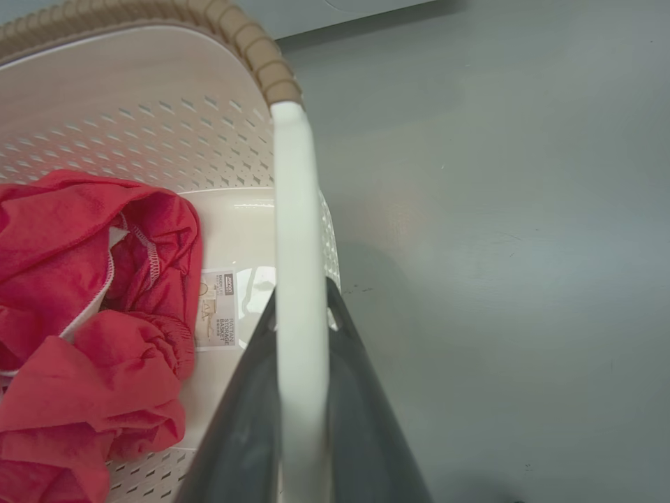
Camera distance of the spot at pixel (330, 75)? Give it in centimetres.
43.0
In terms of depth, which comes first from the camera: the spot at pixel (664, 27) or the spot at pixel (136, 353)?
spot at pixel (136, 353)
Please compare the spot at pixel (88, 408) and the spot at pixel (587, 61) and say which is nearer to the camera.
spot at pixel (88, 408)
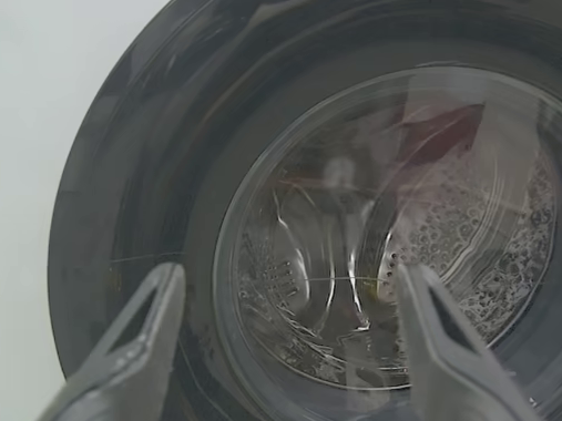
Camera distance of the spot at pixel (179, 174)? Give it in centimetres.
31.9
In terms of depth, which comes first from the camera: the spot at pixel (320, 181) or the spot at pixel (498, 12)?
spot at pixel (498, 12)
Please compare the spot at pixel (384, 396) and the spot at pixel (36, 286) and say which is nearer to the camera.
spot at pixel (36, 286)
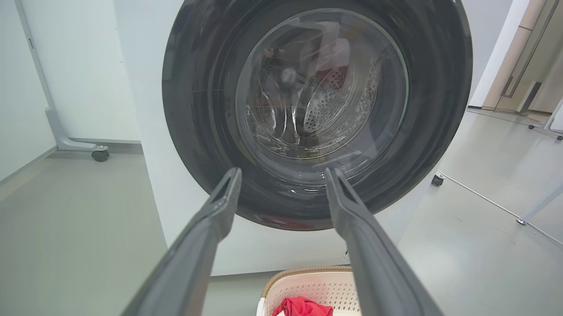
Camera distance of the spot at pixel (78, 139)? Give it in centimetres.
103.5
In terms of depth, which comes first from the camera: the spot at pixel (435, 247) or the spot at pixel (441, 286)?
spot at pixel (441, 286)
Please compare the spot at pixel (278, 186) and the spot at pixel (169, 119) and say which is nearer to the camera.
spot at pixel (169, 119)
